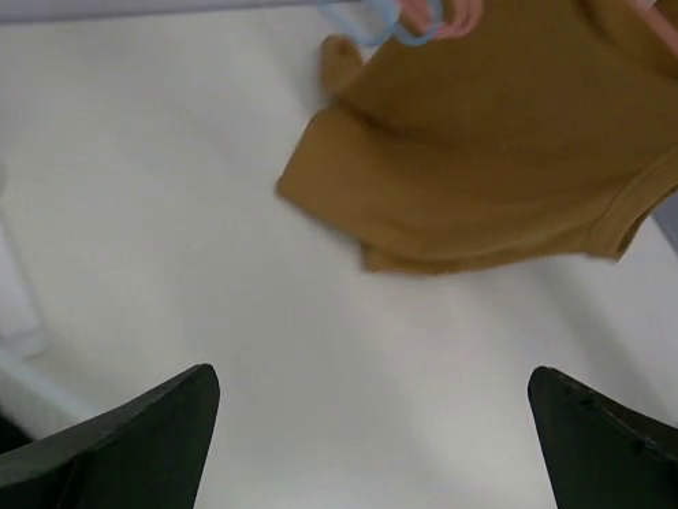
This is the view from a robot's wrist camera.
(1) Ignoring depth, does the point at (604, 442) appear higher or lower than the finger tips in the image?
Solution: Lower.
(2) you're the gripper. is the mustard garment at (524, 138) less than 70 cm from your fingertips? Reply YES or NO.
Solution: YES.
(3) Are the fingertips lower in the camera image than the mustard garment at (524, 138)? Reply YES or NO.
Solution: YES.
